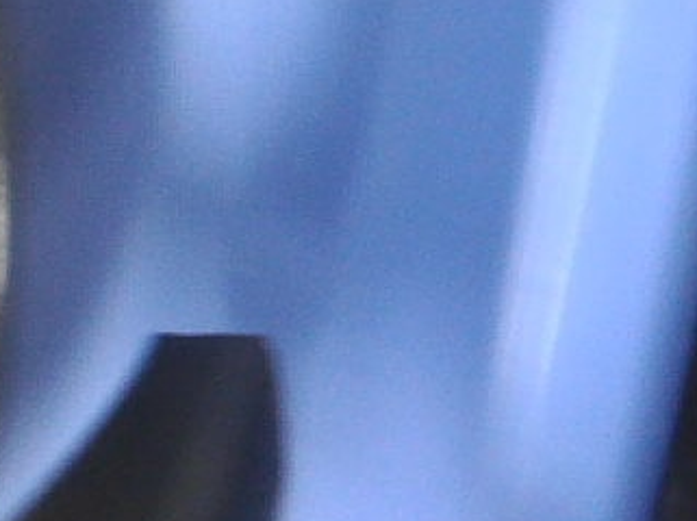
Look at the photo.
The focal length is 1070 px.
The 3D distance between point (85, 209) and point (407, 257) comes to 4.1 cm.
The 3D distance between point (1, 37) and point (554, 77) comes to 6.0 cm.
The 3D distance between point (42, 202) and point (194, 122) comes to 2.1 cm.
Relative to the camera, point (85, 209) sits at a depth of 14.0 cm.
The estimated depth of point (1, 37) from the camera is 11.9 cm.
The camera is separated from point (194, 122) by 14.4 cm.
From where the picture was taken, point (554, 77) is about 11.8 cm away.
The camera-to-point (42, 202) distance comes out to 13.7 cm.
